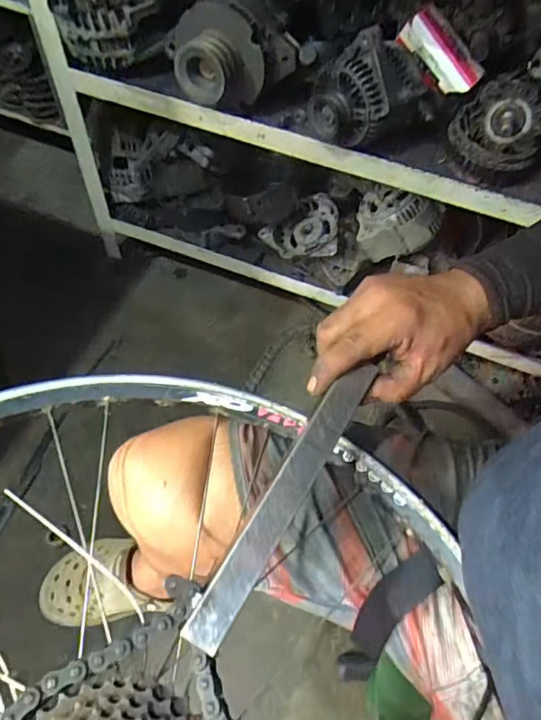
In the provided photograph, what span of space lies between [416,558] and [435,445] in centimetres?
11.3

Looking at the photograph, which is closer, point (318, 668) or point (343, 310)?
point (343, 310)

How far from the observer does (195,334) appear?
120.3cm

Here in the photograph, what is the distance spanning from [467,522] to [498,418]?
68.9cm

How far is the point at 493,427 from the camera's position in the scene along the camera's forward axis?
1.02 metres

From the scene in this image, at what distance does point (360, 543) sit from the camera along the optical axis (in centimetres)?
44.2

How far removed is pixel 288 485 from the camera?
1.197 feet

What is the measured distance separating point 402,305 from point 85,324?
2.964 feet

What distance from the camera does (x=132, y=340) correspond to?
3.833ft

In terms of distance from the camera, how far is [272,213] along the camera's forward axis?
103.5 cm

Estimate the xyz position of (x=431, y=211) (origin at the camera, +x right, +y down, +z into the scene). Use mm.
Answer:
(281, -260, 920)

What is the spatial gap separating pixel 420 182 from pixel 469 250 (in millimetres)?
336

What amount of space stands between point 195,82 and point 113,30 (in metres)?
0.15

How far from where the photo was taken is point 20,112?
134.3 cm

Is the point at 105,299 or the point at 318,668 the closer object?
the point at 318,668

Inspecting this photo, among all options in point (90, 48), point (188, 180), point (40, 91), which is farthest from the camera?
point (40, 91)

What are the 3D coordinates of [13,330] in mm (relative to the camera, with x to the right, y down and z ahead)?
(-517, -59, 1081)

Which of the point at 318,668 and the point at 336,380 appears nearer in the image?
the point at 336,380

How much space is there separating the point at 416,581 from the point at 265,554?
0.529ft

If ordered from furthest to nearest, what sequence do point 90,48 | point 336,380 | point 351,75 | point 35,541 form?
point 35,541
point 90,48
point 351,75
point 336,380

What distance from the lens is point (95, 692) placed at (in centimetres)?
30.4

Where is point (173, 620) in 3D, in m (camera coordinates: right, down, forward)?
(-0.059, 0.159, 0.326)

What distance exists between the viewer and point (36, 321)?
1104 mm
